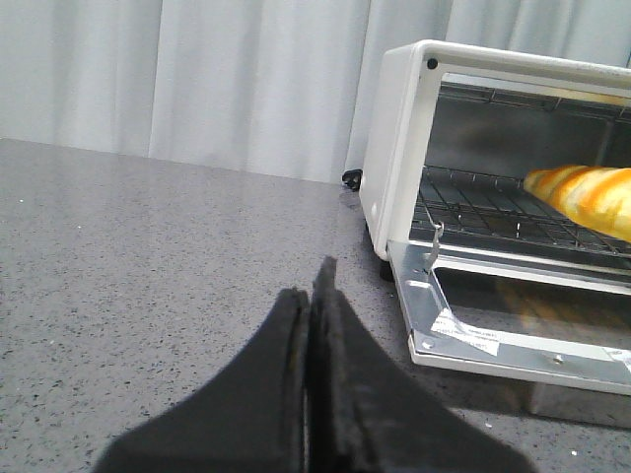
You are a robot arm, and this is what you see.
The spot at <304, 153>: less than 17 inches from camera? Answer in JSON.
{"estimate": false}
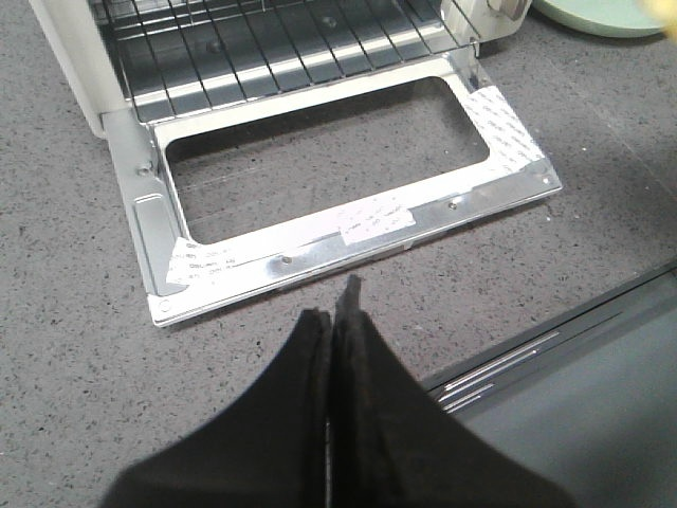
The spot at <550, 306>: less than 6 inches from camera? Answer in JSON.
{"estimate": false}
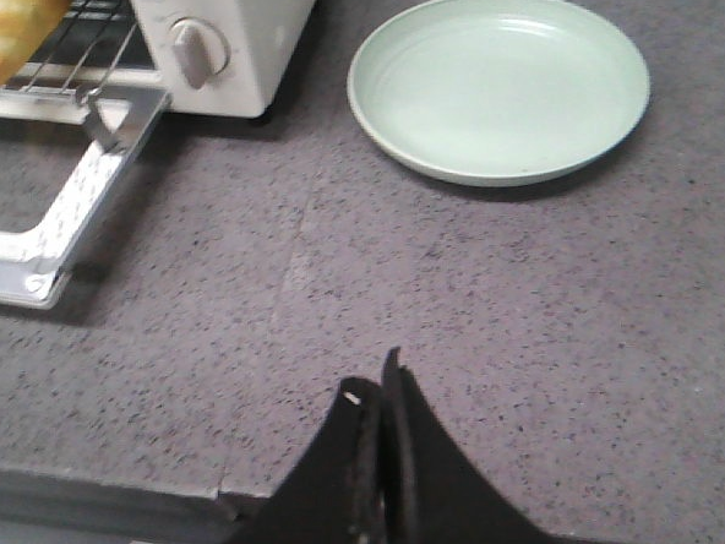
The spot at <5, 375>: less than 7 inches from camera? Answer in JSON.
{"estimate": false}
